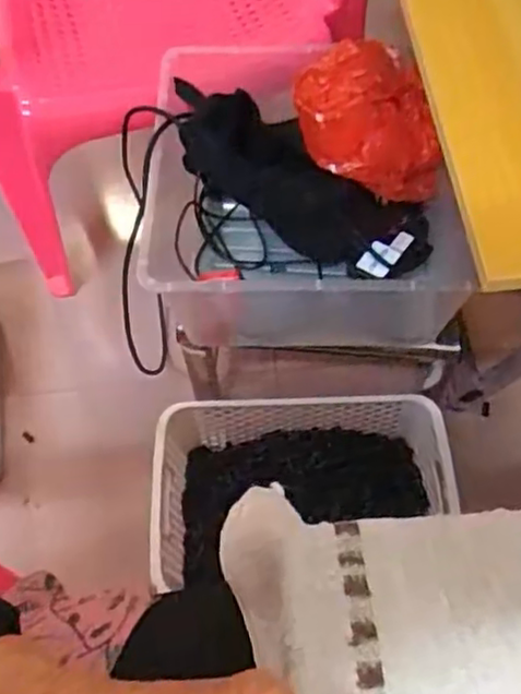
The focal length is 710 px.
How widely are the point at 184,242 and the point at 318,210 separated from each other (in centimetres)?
18.0

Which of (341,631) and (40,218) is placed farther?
(40,218)

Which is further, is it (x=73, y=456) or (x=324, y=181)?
(x=73, y=456)

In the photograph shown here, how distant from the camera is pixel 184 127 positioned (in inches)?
27.03

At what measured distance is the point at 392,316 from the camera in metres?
0.633

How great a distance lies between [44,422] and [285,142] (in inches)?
17.96

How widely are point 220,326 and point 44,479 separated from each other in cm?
34.2

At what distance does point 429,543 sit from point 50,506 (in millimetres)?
637

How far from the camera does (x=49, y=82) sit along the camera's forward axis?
731mm

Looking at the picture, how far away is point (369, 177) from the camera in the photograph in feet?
2.191

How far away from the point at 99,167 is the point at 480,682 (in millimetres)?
878

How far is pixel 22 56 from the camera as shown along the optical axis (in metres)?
0.761

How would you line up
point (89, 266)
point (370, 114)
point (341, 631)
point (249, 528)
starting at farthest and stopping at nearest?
1. point (89, 266)
2. point (370, 114)
3. point (249, 528)
4. point (341, 631)

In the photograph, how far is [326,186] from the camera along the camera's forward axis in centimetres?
77.4

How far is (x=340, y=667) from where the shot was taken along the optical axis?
305 mm

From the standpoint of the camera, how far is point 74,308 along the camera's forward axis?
1.004 m

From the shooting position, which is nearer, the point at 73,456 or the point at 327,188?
the point at 327,188

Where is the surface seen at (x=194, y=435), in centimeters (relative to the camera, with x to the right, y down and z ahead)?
(-7.5, 10.1, 81.7)

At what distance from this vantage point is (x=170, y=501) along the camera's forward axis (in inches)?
30.46

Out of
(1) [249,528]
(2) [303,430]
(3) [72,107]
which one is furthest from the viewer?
(2) [303,430]

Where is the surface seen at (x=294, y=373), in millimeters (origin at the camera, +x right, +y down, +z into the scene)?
(45, 35, 940)

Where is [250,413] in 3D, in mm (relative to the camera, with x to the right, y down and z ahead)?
(-11, 74, 803)

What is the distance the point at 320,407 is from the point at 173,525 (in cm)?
20.4
